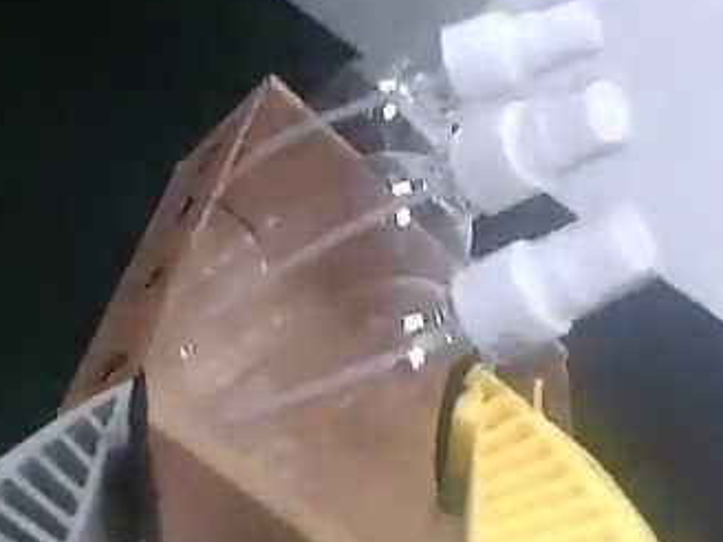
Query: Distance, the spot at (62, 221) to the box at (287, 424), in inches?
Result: 3.7 inches
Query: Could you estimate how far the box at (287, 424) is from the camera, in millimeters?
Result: 319 millimeters
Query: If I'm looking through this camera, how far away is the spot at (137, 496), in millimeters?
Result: 119 millimeters
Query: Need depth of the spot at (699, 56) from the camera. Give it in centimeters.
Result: 67.8 centimeters
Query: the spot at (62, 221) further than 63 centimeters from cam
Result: nope
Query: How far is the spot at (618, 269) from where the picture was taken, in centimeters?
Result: 21.1 centimeters
